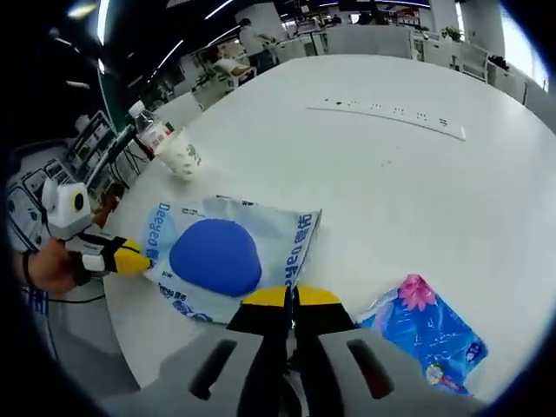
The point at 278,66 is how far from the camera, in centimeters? It's about 72.1 cm away.
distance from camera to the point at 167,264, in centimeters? 17.2 cm, roughly.
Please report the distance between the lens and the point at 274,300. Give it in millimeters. I'd say 88 mm.
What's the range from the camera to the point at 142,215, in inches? I'd say 11.6 in.
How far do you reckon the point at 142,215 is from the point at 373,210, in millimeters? I get 406 mm.
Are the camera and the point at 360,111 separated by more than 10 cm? yes
